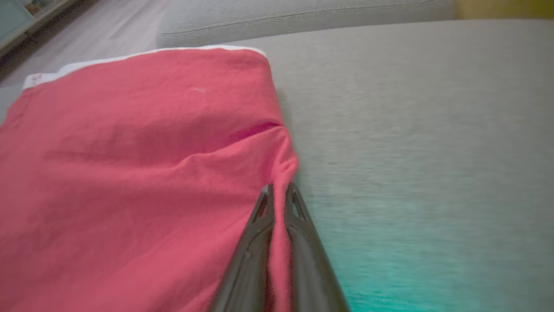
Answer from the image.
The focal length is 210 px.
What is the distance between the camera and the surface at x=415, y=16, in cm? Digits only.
31.6
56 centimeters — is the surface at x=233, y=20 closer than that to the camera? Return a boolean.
True
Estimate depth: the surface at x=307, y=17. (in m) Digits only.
0.340
